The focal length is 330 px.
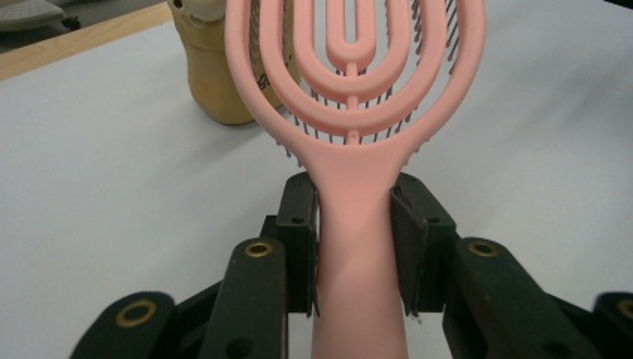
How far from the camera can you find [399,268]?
7.6 cm

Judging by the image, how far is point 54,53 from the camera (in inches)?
13.24

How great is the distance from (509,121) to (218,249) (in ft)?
0.736

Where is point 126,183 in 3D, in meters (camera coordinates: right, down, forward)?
(-0.124, 0.002, 0.209)

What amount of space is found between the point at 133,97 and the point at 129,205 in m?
0.109

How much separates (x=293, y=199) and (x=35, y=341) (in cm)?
16.5

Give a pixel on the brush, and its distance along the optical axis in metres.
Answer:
(354, 90), 0.079 metres

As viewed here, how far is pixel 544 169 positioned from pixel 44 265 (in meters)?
0.307

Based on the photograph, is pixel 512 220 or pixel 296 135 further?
pixel 512 220

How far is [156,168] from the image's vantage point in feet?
0.712

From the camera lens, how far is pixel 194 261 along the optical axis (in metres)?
0.177

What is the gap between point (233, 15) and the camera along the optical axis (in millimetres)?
83

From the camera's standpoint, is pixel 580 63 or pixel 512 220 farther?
pixel 580 63

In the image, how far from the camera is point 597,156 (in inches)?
8.66

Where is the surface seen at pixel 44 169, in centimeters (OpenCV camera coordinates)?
(-18.4, -0.7, 21.6)

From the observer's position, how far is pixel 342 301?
7.5 cm

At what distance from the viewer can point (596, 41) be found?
1.004ft

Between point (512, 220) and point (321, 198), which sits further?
point (512, 220)
